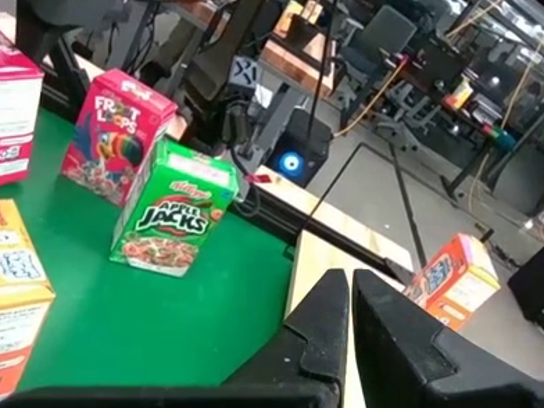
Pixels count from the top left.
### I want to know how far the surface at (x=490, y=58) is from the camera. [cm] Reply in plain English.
Measured from the camera, the surface at (x=490, y=58) is 400.3 centimeters away.

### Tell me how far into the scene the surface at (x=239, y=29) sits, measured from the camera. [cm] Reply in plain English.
The surface at (x=239, y=29) lies at roughly 50.7 centimeters from the camera.

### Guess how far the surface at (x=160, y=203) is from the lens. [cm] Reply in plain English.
The z-distance from the camera to the surface at (x=160, y=203) is 40.3 centimeters.

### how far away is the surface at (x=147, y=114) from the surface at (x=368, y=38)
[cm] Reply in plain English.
The distance from the surface at (x=368, y=38) to the surface at (x=147, y=114) is 416.0 centimeters.

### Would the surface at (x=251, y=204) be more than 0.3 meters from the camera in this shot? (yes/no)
Yes

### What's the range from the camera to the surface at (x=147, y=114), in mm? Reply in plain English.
From the lens, the surface at (x=147, y=114) is about 452 millimeters away.

